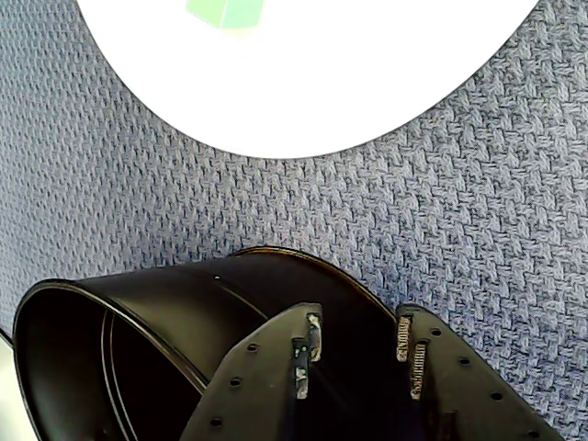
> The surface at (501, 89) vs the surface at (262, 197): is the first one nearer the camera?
Yes
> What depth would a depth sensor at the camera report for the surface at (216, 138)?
~0.204 meters
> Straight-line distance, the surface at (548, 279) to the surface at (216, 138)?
~0.142 meters
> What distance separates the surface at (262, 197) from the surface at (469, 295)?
~0.095 meters
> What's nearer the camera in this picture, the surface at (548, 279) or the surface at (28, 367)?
The surface at (548, 279)
